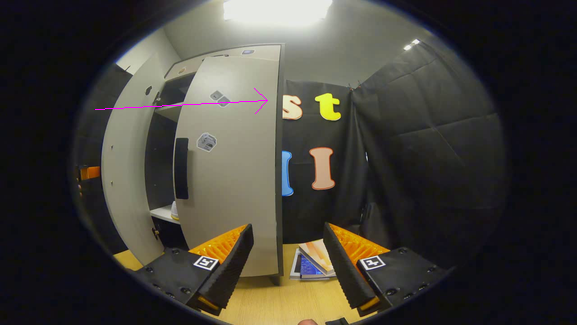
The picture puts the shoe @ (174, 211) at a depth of 33 cm.
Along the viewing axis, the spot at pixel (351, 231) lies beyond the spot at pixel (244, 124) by 52 cm.
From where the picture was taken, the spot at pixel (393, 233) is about 55 cm away.
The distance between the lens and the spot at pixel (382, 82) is 61 cm.
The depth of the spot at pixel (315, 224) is 85 cm.
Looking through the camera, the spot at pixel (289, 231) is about 84 cm away.
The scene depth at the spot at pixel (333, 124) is 92 cm.
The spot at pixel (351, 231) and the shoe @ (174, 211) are 100 cm apart.
